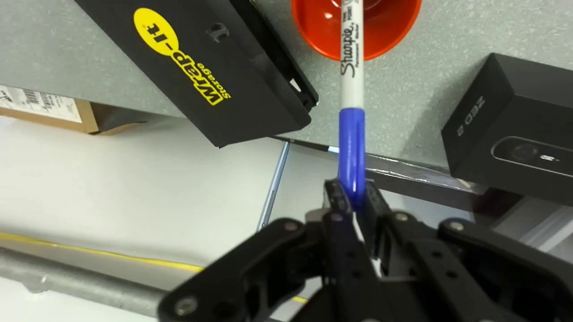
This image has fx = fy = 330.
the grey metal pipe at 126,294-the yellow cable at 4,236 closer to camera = grey metal pipe
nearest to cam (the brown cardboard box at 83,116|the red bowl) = red bowl
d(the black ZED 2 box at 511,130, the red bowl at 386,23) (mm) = 140
